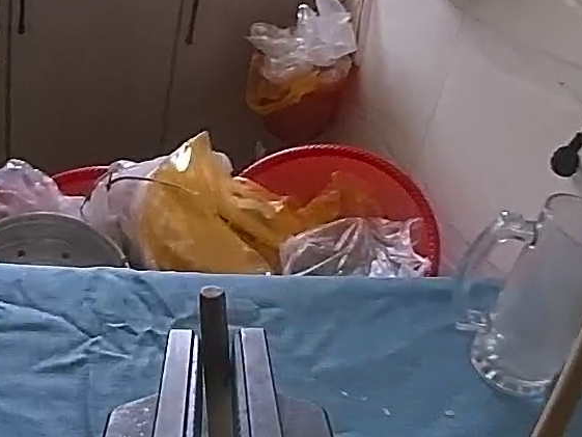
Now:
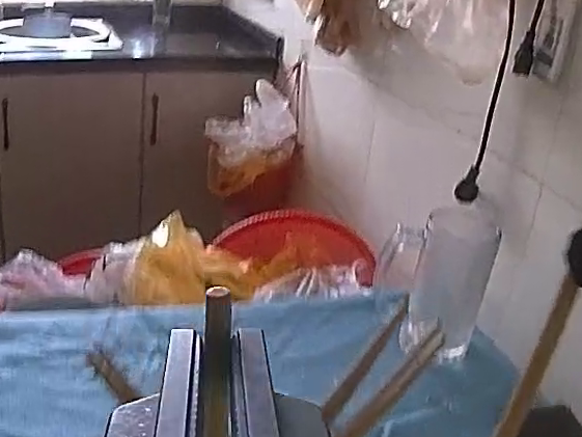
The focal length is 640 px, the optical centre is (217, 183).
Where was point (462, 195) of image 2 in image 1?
[559, 167]
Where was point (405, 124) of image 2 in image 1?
[492, 62]
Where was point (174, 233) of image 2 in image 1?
[198, 156]
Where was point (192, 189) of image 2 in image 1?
[228, 98]
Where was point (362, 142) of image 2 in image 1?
[434, 75]
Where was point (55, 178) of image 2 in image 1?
[73, 70]
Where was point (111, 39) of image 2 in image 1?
out of view
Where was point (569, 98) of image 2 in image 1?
out of view
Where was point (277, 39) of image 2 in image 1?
out of view
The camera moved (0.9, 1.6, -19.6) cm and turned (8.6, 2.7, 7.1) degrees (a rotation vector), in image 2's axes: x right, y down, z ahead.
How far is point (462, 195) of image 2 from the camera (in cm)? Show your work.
Match in image 1: (559, 167)
Lens distortion: too large to triangulate
Depth by eye ≈ 85.8 cm
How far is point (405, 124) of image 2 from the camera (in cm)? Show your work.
Match in image 1: (492, 62)
Lens distortion: too large to triangulate
Depth by eye ≈ 105.3 cm
